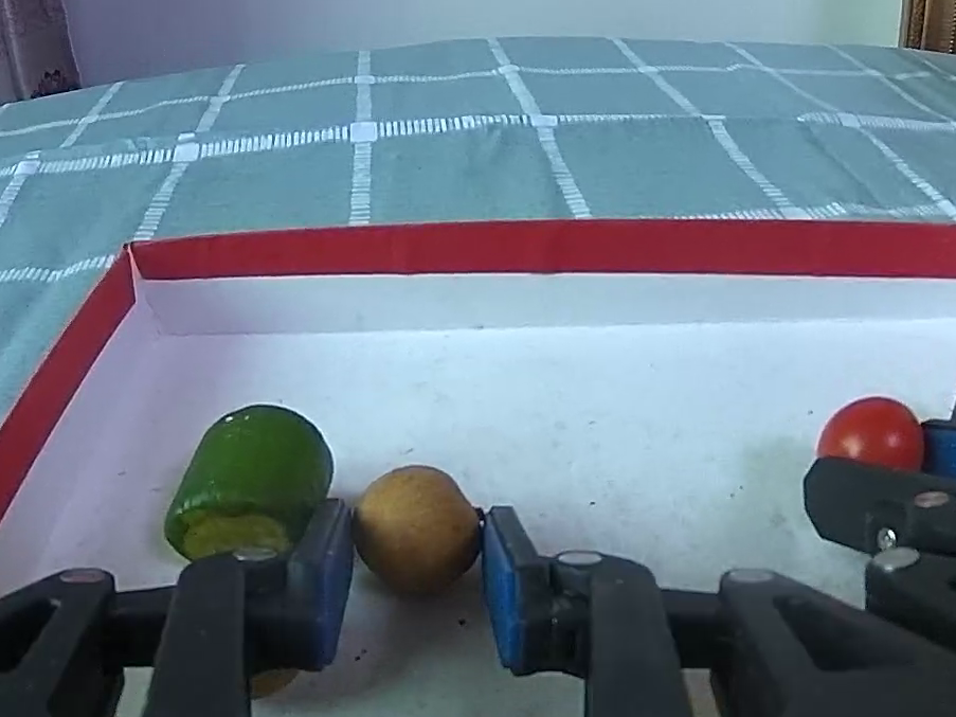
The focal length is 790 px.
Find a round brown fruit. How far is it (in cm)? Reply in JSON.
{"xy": [417, 530], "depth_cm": 14.3}
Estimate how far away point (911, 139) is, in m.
0.371
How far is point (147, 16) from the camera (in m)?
1.085
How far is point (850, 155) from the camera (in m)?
0.352
